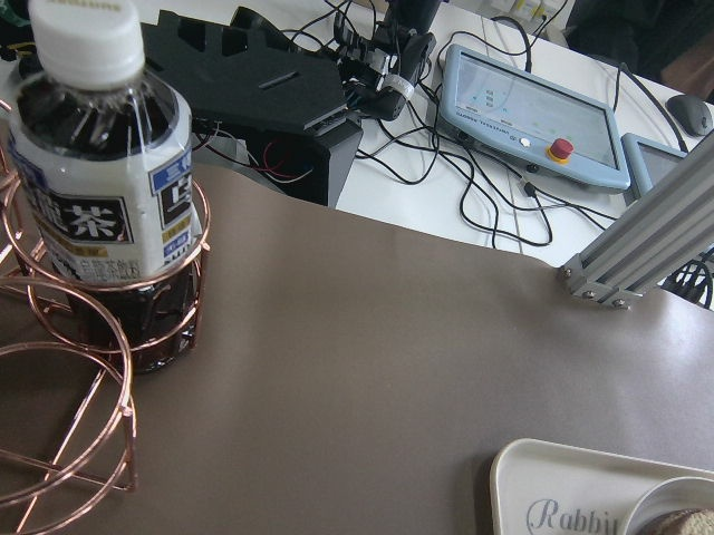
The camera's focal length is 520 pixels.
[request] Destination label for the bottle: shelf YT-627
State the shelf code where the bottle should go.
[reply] YT-627
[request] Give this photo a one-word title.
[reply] Workspace
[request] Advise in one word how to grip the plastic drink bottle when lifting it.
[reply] Gently
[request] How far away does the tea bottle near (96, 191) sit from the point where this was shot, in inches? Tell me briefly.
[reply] About 7.0in.
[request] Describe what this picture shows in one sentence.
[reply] A bottle of dark liquid stands in a copper-coloured wire holder on a brown tabletop, with a pale tray nearby and cables and a control tablet on a white table behind.
